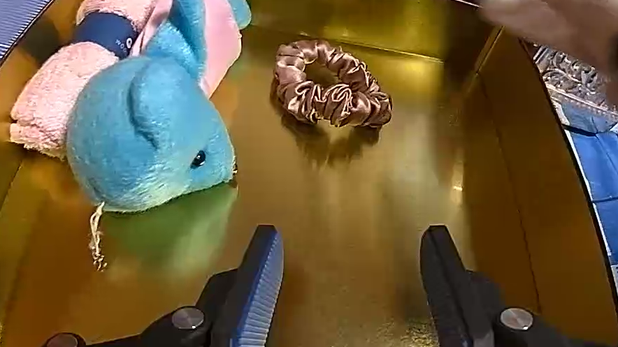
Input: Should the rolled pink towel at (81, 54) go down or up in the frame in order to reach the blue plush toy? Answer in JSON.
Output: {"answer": "down"}
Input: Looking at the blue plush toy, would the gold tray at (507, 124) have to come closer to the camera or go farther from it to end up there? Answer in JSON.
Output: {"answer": "closer"}
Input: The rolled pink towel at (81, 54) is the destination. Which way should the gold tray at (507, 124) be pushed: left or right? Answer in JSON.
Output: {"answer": "left"}
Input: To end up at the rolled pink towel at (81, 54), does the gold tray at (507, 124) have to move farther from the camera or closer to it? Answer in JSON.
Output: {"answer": "closer"}
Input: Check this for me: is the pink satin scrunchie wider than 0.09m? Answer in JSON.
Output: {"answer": false}
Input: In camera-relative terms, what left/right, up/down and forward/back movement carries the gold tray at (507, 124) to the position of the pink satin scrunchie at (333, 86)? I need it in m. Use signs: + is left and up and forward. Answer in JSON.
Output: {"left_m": 0.108, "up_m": 0.022, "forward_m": -0.013}
